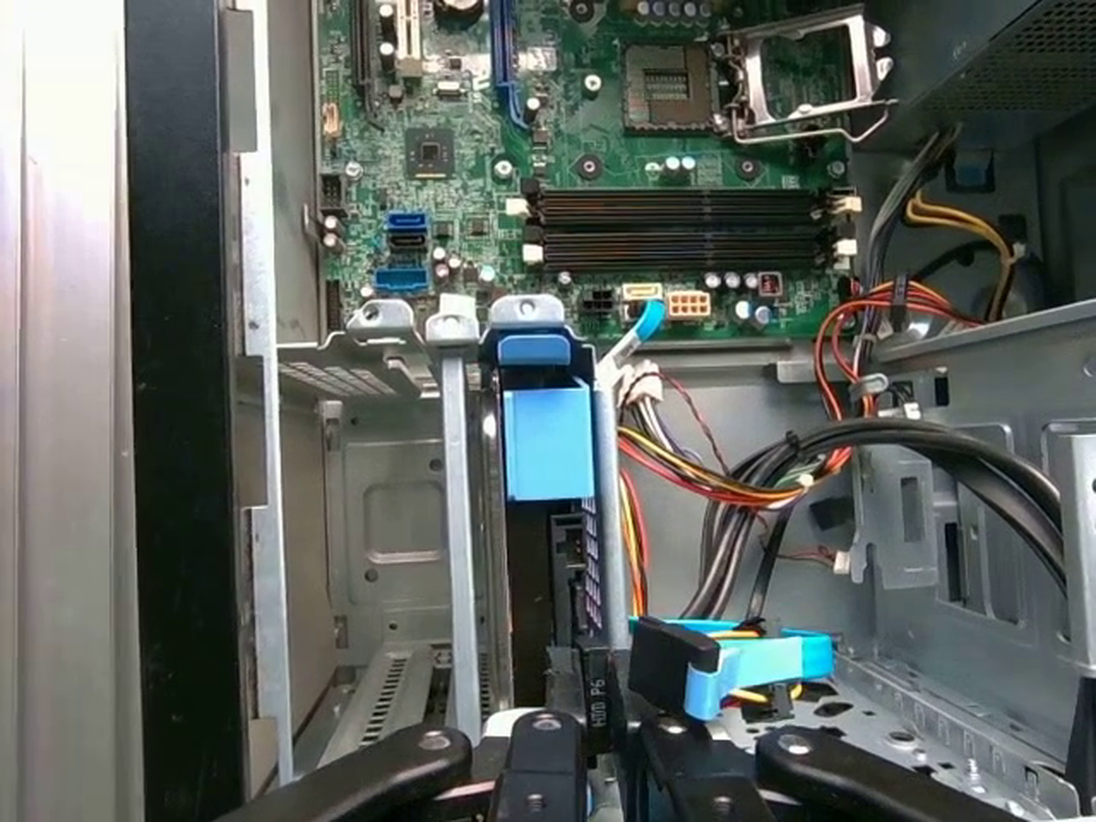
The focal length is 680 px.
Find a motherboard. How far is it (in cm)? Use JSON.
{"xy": [519, 146], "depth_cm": 30.8}
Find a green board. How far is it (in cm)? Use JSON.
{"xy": [579, 124], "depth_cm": 31.2}
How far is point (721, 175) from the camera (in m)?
0.318
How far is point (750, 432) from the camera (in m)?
0.327
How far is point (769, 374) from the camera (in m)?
0.328
